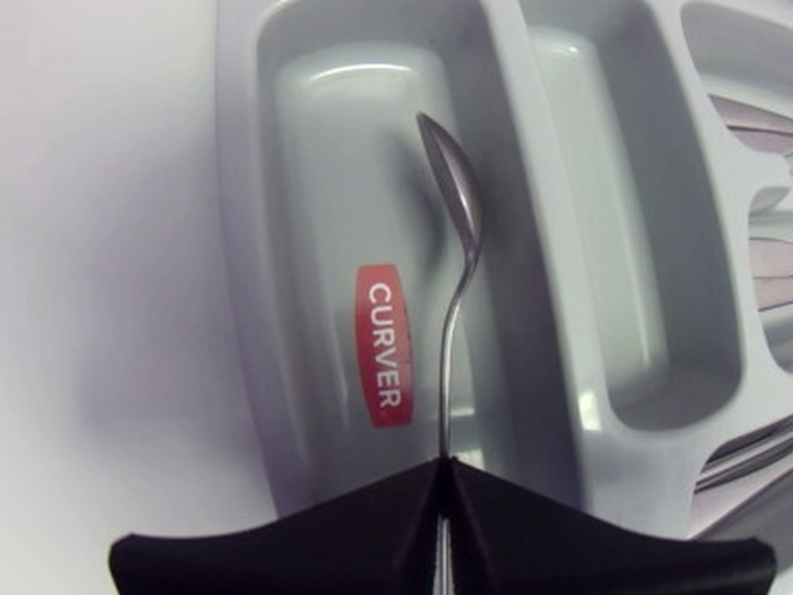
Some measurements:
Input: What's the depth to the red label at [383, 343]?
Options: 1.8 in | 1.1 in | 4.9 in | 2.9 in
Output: 4.9 in
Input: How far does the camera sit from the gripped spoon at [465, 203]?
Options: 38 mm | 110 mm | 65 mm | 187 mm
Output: 110 mm
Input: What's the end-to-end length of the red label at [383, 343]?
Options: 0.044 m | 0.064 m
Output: 0.044 m
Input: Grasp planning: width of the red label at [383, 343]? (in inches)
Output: 0.6 in
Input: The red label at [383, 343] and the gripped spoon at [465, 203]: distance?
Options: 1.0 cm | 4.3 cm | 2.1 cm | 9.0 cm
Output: 4.3 cm
